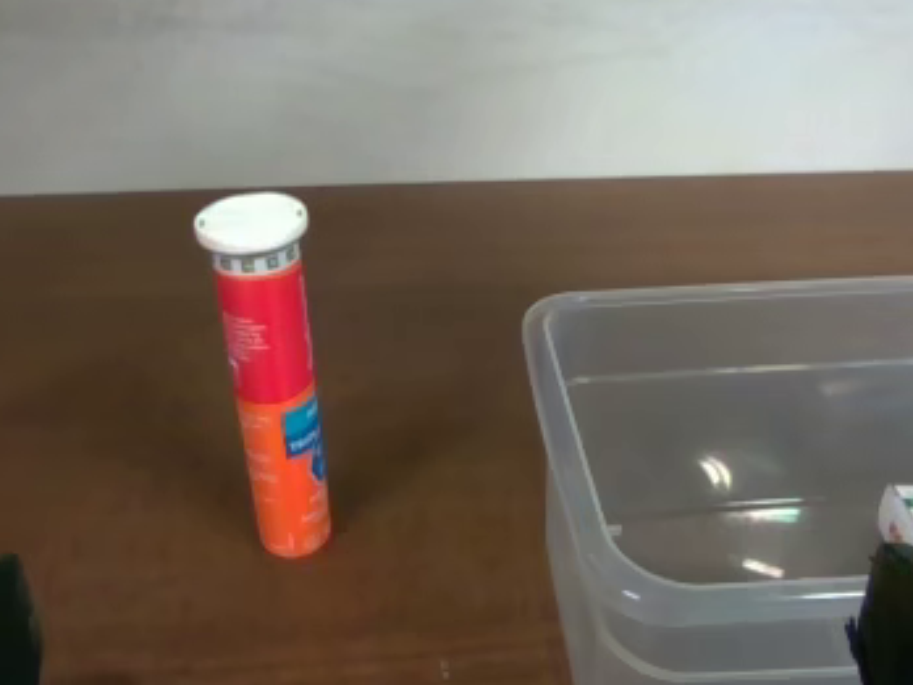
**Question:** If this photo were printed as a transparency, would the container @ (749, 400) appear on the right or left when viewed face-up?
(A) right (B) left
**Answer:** A

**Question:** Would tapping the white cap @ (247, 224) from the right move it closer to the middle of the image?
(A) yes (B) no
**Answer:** B

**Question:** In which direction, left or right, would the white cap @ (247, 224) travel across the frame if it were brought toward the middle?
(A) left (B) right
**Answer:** B

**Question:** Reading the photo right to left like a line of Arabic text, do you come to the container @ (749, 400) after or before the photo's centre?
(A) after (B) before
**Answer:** B

